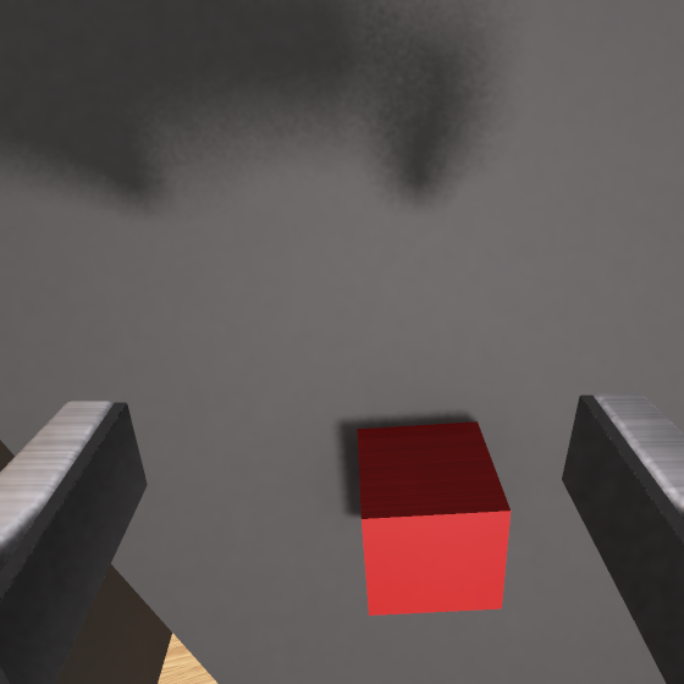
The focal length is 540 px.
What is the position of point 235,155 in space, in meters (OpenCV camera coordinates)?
(-0.035, -0.062, 0.179)

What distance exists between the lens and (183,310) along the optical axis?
20.6cm

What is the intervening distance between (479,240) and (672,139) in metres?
0.068

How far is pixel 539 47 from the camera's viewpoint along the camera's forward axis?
165mm

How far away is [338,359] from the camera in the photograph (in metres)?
0.216

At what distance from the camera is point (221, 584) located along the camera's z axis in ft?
0.908

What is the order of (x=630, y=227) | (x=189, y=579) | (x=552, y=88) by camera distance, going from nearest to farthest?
(x=552, y=88) → (x=630, y=227) → (x=189, y=579)

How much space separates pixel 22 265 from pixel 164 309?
0.052 m

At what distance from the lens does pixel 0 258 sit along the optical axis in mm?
196

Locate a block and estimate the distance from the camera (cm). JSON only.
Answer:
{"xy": [431, 519], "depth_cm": 18.6}

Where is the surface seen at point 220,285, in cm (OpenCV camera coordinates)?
(-4.5, -2.1, 20.1)

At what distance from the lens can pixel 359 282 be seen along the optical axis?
0.200 m

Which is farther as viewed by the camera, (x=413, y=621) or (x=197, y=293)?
(x=413, y=621)

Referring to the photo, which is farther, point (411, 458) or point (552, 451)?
point (552, 451)

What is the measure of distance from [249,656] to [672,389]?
0.258 metres

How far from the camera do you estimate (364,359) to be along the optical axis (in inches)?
8.49

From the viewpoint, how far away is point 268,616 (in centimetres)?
28.9
